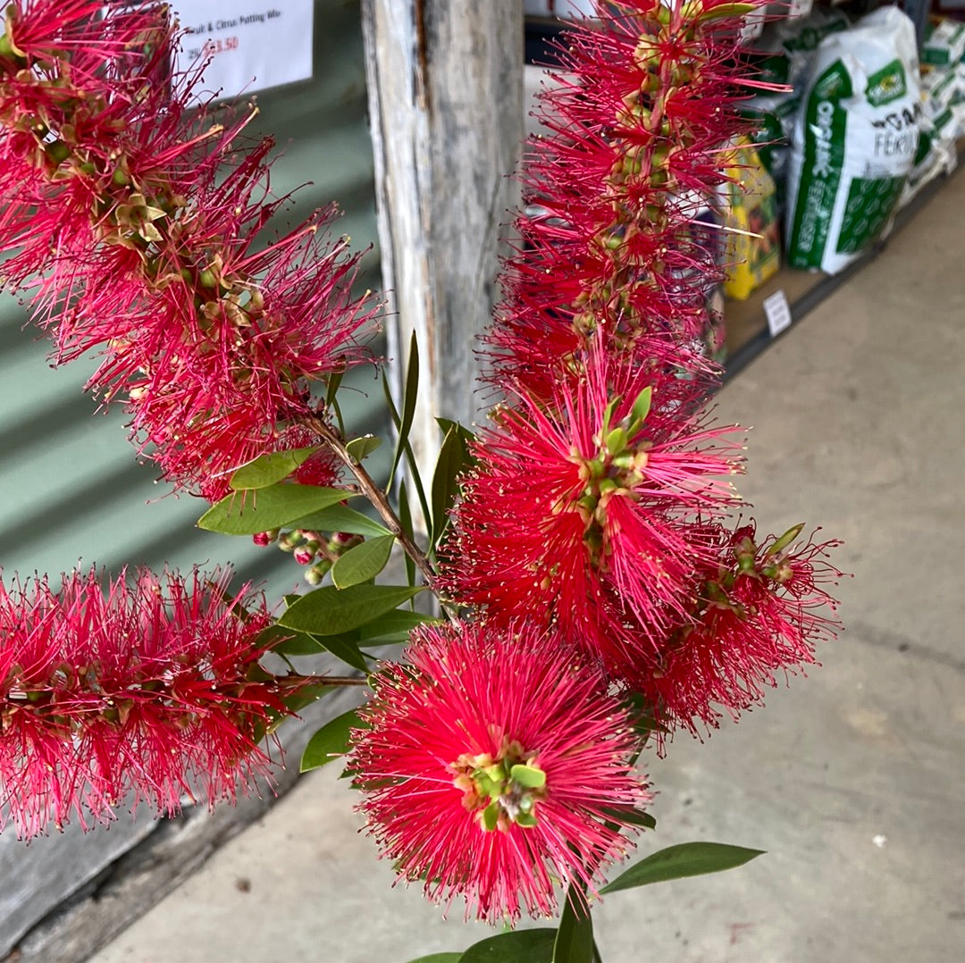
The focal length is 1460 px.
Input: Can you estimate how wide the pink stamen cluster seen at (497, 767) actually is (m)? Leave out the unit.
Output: 0.058
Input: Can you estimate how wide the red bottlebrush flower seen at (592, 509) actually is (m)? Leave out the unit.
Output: 0.062
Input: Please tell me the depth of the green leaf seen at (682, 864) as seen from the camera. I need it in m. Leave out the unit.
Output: 0.376
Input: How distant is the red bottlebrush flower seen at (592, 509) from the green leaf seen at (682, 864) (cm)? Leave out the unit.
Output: 13.1
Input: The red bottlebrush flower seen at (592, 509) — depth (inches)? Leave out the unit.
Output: 11.3
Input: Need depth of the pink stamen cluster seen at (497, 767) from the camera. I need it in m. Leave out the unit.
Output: 0.277
